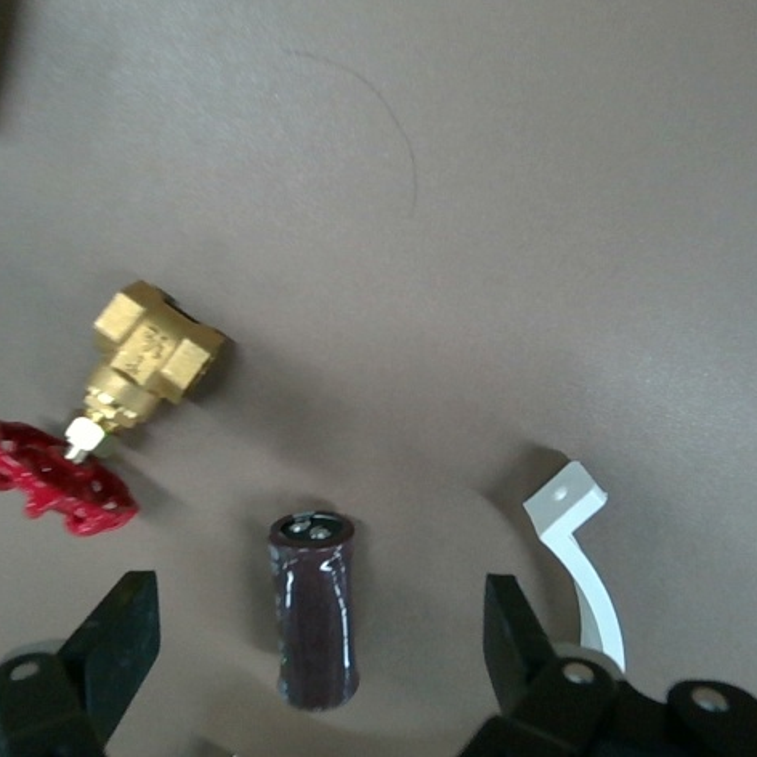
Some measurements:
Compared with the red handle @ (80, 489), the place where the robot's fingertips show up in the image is lower.
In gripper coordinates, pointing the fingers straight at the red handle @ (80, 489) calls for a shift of 74 millimetres left and 27 millimetres up.
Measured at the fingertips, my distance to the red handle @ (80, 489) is 82 millimetres.
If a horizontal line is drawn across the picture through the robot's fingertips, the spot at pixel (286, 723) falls below it.
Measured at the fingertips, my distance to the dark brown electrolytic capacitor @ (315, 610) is 43 millimetres.
